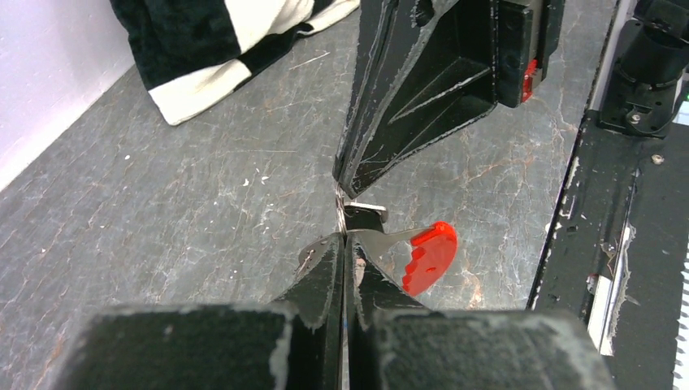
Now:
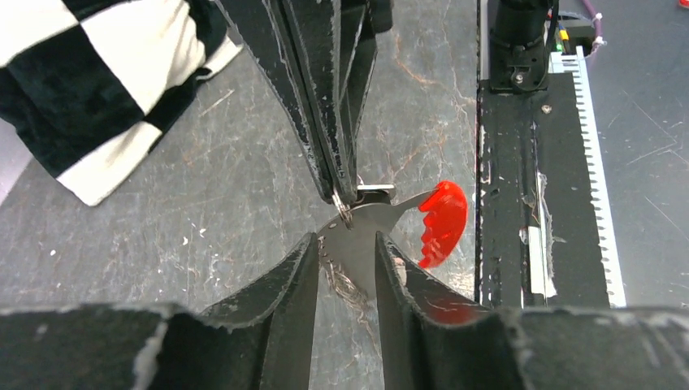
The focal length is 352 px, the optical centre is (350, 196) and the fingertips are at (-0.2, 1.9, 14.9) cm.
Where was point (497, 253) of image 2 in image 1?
[557, 292]
